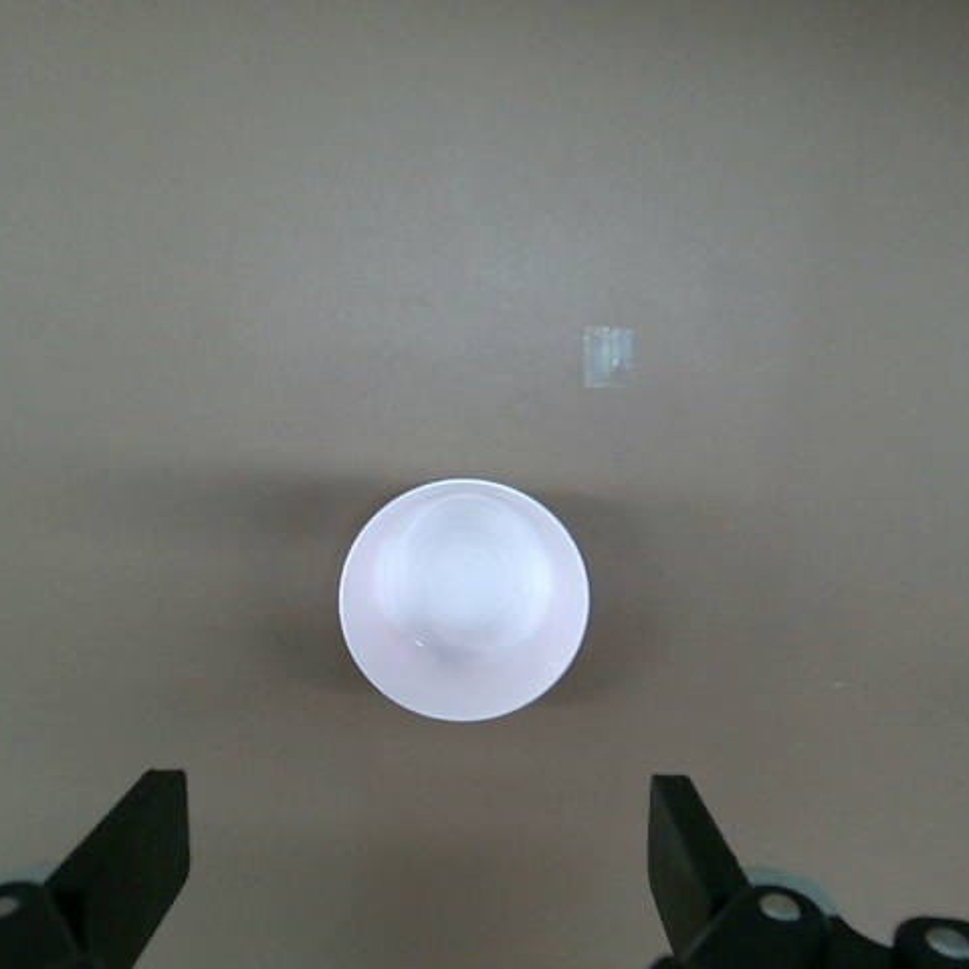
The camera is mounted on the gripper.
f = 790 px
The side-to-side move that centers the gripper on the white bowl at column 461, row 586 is 0.5 cm to the right.
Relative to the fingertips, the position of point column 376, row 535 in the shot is higher.
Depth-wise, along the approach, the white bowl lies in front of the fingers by 25.4 cm.
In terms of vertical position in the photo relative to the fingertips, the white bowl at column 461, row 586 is further up.
